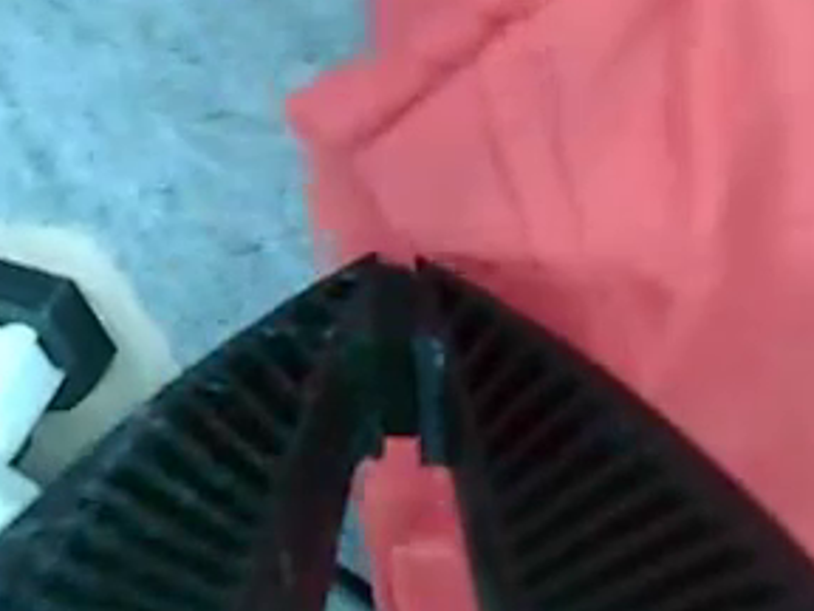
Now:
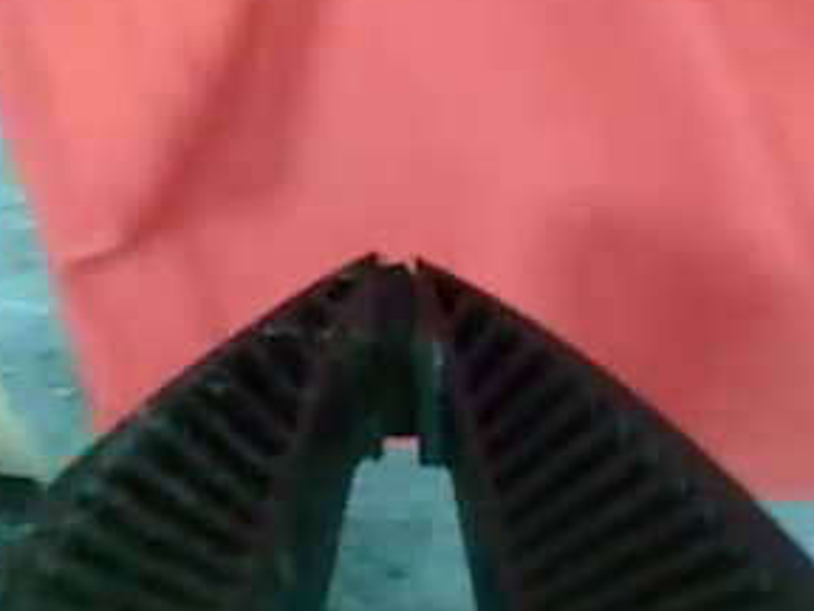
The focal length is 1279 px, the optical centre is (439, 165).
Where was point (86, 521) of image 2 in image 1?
on the gripper
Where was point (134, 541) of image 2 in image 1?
on the gripper
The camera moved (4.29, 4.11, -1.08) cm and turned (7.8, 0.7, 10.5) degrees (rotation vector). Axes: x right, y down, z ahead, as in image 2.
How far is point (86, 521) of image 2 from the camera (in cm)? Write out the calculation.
Match in image 1: it moves with the camera, so can't triangulate
Estimated depth ≈ 9.6 cm
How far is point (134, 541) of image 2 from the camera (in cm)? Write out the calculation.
Match in image 1: it moves with the camera, so can't triangulate
Estimated depth ≈ 9.6 cm
